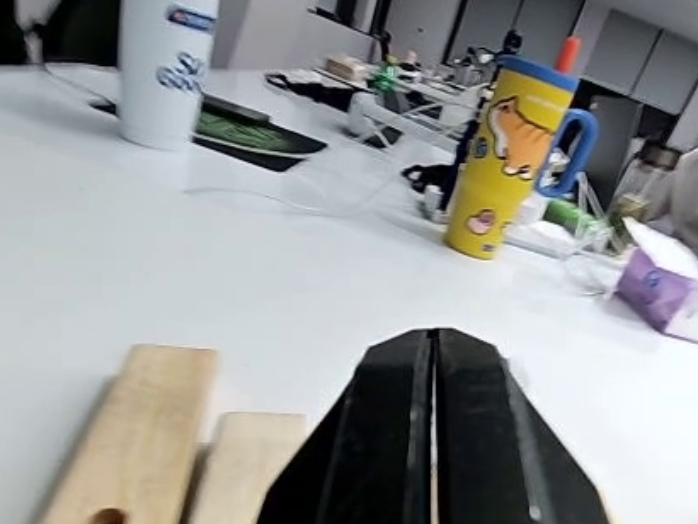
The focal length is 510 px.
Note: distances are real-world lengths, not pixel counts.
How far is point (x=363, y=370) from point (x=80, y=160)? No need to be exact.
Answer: 49 cm
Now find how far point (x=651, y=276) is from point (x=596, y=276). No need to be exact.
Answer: 9 cm
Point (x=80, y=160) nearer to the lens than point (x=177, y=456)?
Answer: nope
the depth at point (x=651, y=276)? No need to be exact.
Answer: 57 cm
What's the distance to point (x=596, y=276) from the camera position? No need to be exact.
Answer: 67 cm
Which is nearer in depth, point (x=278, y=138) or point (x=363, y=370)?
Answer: point (x=363, y=370)
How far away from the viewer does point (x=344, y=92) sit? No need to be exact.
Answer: 138 cm
